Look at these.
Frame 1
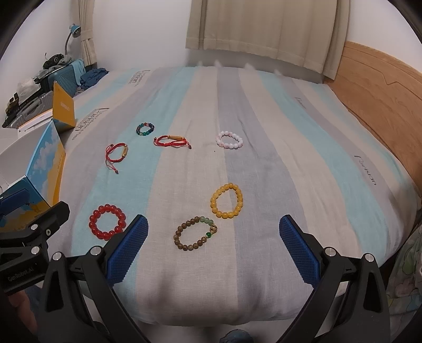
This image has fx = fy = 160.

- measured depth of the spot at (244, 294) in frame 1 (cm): 17.6
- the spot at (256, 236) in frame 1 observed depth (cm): 24.1
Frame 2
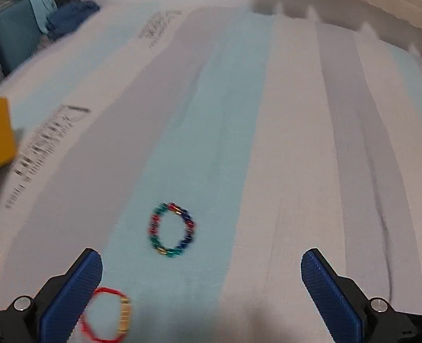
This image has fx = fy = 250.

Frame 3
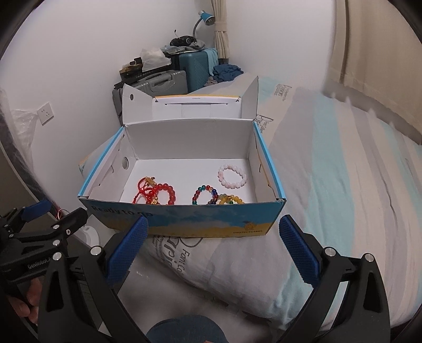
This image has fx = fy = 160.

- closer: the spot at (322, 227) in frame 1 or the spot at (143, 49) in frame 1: spot at (322, 227) in frame 1
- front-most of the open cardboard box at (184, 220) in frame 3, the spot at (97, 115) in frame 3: open cardboard box at (184, 220) in frame 3
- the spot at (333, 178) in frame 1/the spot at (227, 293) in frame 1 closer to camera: spot at (227, 293) in frame 1
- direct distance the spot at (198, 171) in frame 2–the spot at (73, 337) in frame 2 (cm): 26.8
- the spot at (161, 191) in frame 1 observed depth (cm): 28.4
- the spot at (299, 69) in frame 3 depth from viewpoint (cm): 95.2
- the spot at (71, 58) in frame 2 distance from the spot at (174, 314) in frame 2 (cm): 77.1
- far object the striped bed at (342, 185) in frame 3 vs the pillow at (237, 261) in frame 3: striped bed
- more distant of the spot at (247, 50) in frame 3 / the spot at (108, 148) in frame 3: spot at (247, 50) in frame 3
